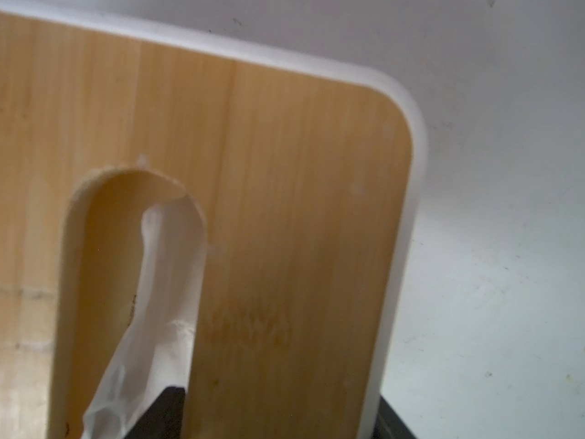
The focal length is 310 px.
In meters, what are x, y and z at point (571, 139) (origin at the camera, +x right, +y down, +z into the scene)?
(0.144, -0.039, 0.174)

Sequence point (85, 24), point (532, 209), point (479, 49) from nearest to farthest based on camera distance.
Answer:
1. point (85, 24)
2. point (479, 49)
3. point (532, 209)

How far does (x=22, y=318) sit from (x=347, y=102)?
0.282 feet

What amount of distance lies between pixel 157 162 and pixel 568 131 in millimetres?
205

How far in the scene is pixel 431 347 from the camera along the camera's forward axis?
0.617 ft

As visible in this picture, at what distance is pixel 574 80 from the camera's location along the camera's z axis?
0.169 m

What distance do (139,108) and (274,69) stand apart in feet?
0.096

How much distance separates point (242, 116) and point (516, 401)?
9.54 inches

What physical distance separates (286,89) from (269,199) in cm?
2.1

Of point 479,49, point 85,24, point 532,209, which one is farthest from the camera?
point 532,209

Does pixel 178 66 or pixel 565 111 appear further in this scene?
pixel 565 111

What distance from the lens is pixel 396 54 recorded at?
0.154 m

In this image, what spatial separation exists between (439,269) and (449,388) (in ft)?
0.243

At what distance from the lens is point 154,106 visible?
0.062 m

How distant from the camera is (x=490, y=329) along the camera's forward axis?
191mm

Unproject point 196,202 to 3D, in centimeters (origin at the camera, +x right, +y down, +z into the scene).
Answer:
(-2.1, -0.3, 6.5)

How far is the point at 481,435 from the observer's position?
206 mm

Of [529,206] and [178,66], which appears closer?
[178,66]

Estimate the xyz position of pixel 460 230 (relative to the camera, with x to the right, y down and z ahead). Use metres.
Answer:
(0.091, 0.006, 0.176)

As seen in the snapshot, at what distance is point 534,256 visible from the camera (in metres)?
0.185

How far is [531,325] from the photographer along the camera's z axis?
0.194 m

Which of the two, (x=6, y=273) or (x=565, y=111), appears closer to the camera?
(x=6, y=273)

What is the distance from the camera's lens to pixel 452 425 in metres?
0.202
